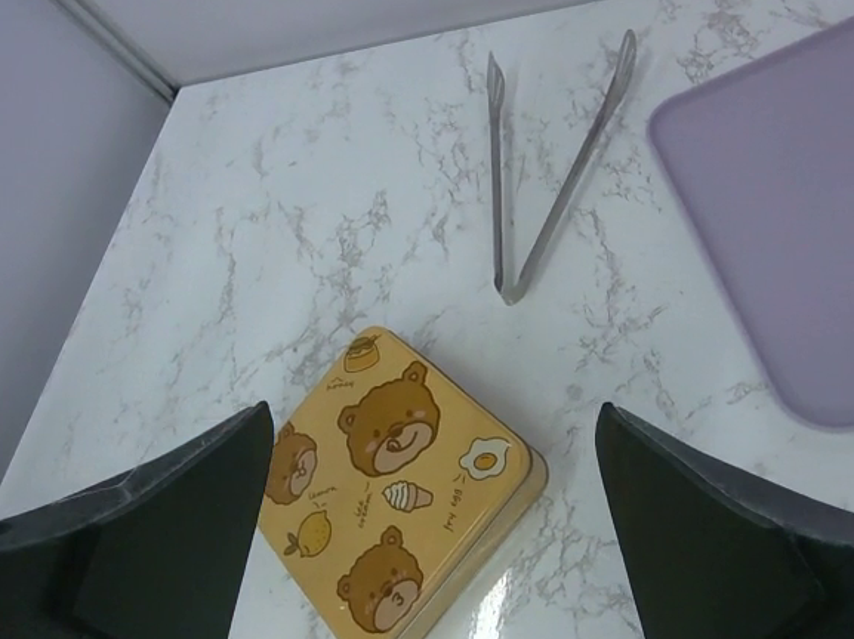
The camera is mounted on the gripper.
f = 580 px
The fingertips would draw level with the lilac tray at (788, 154) after a forward move of thirty-one centimetres.
With the gripper as reference, the lilac tray at (788, 154) sits to the right.
